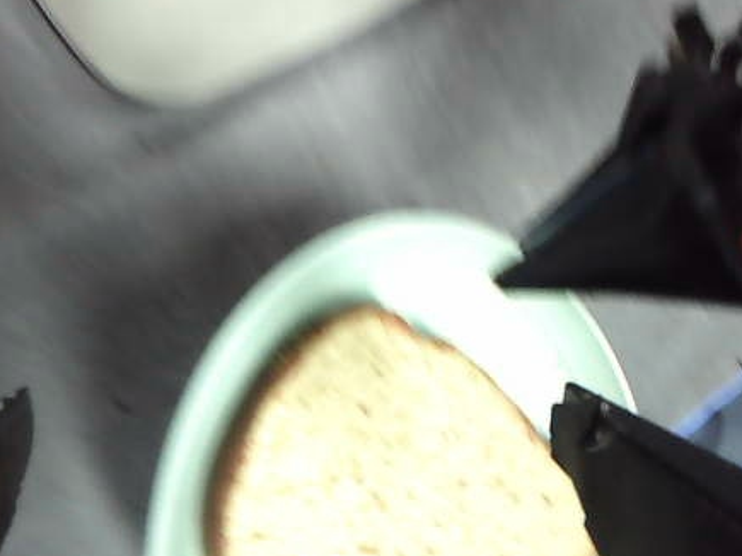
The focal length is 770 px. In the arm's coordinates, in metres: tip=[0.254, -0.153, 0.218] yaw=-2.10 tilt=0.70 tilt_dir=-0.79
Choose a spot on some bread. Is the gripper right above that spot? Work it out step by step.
Bread: pixel (396, 522)
Where the gripper would land: (217, 458)
Error right in the image ≈ 0.059 m
Error up in the image ≈ -0.020 m
Image right, in the arm's axes = (cos(yaw), sin(yaw)) = (cos(-2.10), sin(-2.10)) = (-0.505, -0.863)
Image up, in the arm's axes = (-sin(yaw), cos(yaw)) = (0.863, -0.505)
Move = error right · image right + error up · image up = 0.059 · (-0.505, -0.863) + (-0.020) · (0.863, -0.505) = (-0.047, -0.041) m
New position = tip + move = (0.254, -0.153) + (-0.047, -0.041) = (0.207, -0.194) m
Distance to move = √((-0.047)² + (-0.041)²) = 0.062 m
Lined up (within 0.02 m)? 0.062 ≥ 0.02, so no
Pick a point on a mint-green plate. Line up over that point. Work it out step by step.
Mint-green plate: pixel (423, 263)
Where the gripper would land: (217, 458)
Error right in the image ≈ 0.072 m
Error up in the image ≈ 0.067 m
Image right, in the arm's axes = (cos(yaw), sin(yaw)) = (cos(-2.10), sin(-2.10)) = (-0.505, -0.863)
Image up, in the arm's axes = (-sin(yaw), cos(yaw)) = (0.863, -0.505)
Move = error right · image right + error up · image up = 0.072 · (-0.505, -0.863) + 0.067 · (0.863, -0.505) = (0.021, -0.096) m
New position = tip + move = (0.254, -0.153) + (0.021, -0.096) = (0.275, -0.249) m
Distance to move = √(0.021² + (-0.096)²) = 0.098 m
Already lined up (within 0.02 m)? 0.098 ≥ 0.02, so no
